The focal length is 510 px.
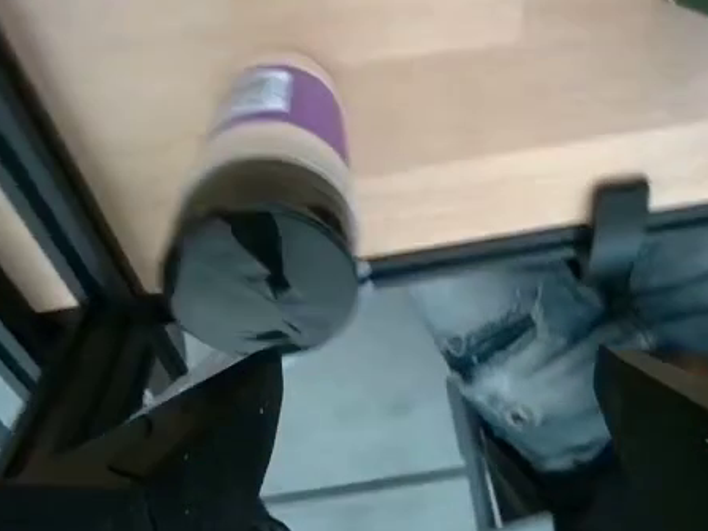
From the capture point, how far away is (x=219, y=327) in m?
0.125

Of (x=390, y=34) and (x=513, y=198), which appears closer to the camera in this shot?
(x=390, y=34)

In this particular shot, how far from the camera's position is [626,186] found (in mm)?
236

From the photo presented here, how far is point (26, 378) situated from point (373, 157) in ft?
0.652

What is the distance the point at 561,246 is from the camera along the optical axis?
258 mm

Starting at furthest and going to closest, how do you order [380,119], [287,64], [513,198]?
[513,198] > [380,119] > [287,64]

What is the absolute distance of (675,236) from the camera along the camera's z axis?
26.4 centimetres

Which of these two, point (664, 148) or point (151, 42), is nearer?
point (151, 42)

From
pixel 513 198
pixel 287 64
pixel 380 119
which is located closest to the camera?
pixel 287 64

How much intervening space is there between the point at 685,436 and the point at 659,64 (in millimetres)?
187

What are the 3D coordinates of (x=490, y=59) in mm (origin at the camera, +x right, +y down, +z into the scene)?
(54, -82, 201)

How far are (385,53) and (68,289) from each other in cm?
17.4

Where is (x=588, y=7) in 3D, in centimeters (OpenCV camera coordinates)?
(8.9, -9.8, 19.0)

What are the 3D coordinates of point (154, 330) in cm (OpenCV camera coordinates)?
(-9.6, 3.1, 25.4)

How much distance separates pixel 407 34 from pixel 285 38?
0.046m

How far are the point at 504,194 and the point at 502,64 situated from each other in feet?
0.202

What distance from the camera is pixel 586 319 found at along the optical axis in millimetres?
298

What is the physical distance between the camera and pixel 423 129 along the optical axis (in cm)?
21.9

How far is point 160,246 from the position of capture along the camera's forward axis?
0.817 ft

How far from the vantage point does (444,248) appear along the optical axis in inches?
10.19

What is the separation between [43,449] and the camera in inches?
7.12

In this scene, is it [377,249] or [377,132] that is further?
[377,249]

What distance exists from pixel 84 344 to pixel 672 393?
225 mm
